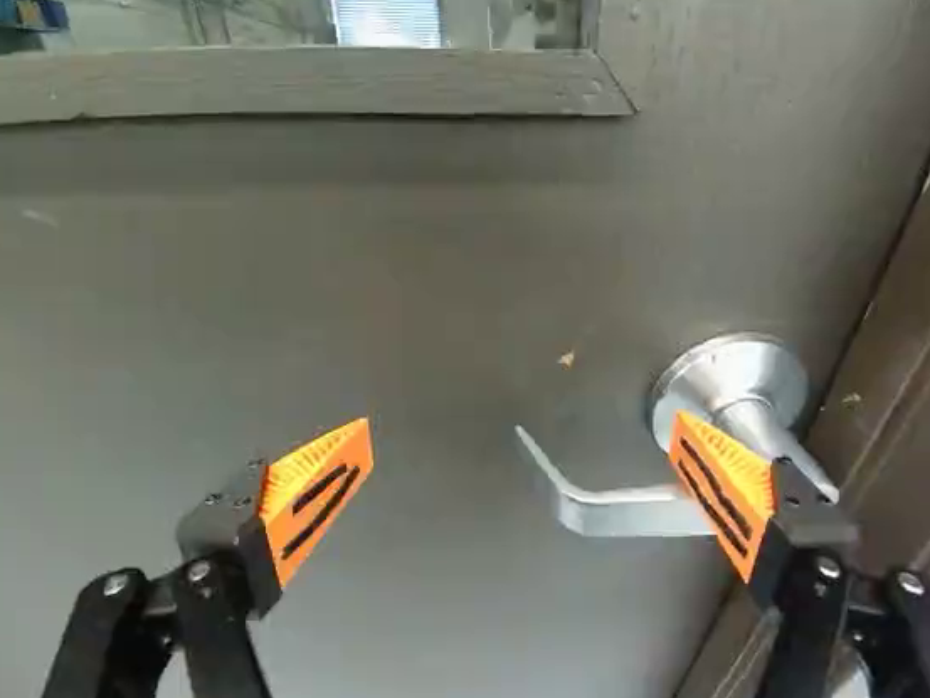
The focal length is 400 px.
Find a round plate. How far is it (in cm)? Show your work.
Position in the image: (727, 369)
Opposite edges: (651, 401), (804, 371)
Apparent size = sqrt((804 - 651)**2 + (401 - 371)**2) = 156 px
True size ~ 8.2 cm
Depth = focal length * true size / apparent size = 400 * 8.2 / 156 = 21.0 cm
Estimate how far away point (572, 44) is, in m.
0.142
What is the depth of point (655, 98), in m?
0.151
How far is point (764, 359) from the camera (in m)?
0.205
